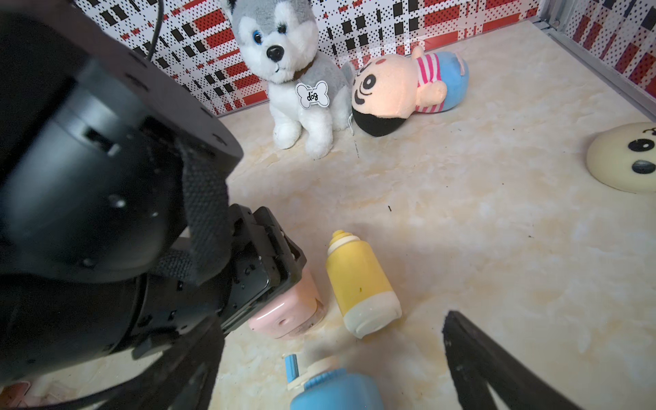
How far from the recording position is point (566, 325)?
19.7 cm

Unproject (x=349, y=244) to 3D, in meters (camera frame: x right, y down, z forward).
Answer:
(0.017, 0.036, 0.209)

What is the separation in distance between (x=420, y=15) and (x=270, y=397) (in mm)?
663

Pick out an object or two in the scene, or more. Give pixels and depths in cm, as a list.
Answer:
- blue sharpener [333, 390]: 15.6 cm

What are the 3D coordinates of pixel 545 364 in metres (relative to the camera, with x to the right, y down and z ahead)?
(0.177, 0.125, 0.189)

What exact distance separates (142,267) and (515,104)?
0.464 metres

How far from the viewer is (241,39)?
1.007 ft

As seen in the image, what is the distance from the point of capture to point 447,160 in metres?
0.326

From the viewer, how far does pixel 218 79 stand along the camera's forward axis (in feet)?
1.967

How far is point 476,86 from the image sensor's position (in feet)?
1.271

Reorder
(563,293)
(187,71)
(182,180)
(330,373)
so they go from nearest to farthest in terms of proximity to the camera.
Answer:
(182,180)
(330,373)
(563,293)
(187,71)

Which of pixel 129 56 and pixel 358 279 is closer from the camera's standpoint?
pixel 129 56

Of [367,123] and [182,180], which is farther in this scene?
[367,123]

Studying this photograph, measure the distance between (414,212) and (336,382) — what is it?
0.203 metres

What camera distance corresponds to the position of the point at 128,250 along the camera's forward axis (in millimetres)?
88

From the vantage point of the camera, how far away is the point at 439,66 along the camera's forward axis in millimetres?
328

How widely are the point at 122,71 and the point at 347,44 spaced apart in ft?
1.845

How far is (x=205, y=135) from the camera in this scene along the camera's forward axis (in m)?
0.089
